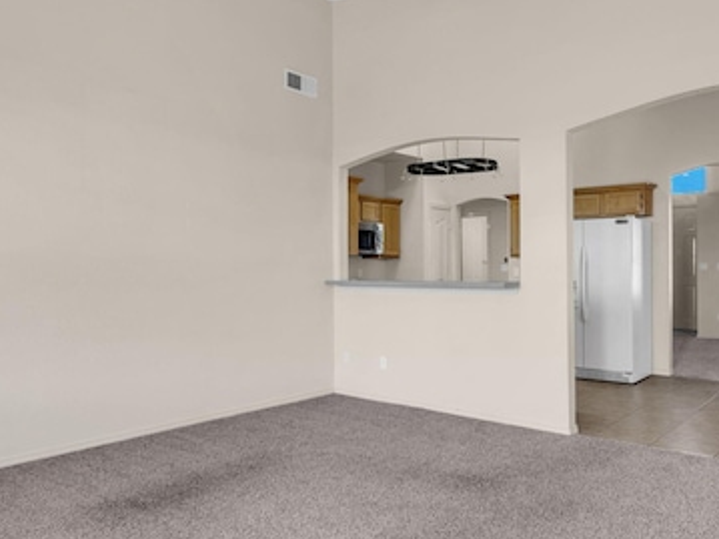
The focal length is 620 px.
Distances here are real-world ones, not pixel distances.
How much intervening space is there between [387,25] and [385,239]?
4133mm

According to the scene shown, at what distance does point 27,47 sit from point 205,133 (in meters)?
1.30

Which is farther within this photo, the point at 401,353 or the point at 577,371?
the point at 577,371

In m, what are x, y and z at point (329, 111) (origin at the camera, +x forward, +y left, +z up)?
(5.89, 0.26, 1.49)

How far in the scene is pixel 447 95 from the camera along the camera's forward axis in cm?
509

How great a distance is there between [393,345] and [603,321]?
256 centimetres

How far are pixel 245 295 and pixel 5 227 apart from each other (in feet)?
5.98

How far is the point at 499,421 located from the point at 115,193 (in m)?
3.27

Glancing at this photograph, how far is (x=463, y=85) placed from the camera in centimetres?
500

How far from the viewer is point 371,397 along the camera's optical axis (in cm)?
566

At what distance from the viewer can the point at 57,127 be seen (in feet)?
13.6

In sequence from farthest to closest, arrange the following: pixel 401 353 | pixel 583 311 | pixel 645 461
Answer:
1. pixel 583 311
2. pixel 401 353
3. pixel 645 461

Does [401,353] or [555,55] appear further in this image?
[401,353]

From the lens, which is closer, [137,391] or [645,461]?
[645,461]

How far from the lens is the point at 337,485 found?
3.44m

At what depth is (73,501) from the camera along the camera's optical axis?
10.8 ft

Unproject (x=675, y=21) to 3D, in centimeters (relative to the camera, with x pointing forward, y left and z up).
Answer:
(390, -207, 162)

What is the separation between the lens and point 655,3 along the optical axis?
13.1ft

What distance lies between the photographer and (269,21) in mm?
5374

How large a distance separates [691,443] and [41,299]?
4392 millimetres

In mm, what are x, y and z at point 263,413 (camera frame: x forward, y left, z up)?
(5182, 771, -1185)

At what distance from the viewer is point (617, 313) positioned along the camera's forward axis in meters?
6.43

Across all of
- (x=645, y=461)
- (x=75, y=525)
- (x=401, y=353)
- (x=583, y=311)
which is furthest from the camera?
(x=583, y=311)
